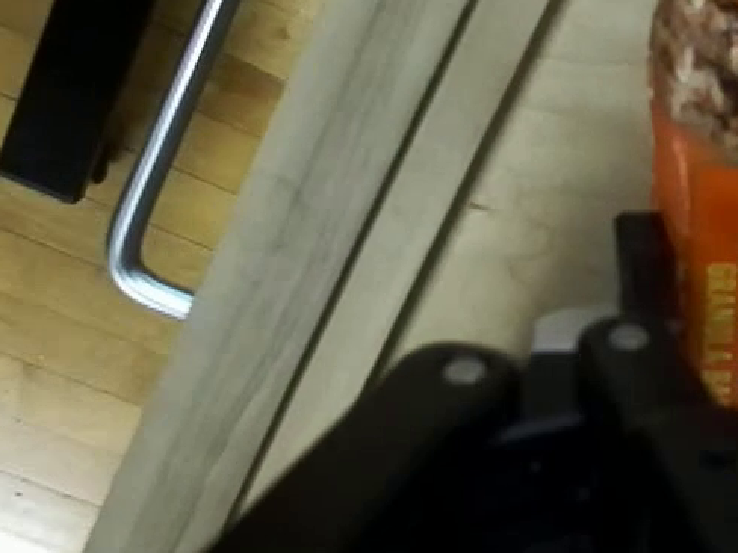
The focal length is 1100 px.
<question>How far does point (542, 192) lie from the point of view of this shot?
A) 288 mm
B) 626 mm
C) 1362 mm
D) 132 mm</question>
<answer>A)</answer>
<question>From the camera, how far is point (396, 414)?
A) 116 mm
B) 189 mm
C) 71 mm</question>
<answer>A)</answer>
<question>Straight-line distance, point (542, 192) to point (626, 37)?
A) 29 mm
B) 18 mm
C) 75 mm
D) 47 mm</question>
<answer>D)</answer>
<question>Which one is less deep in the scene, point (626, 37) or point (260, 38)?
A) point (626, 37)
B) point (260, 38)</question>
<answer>A)</answer>
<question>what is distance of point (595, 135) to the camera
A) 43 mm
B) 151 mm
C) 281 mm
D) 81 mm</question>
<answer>C)</answer>
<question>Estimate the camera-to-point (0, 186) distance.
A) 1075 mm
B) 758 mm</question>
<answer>A)</answer>
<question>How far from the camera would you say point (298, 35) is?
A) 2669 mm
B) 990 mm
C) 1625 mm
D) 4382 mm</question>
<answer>B)</answer>
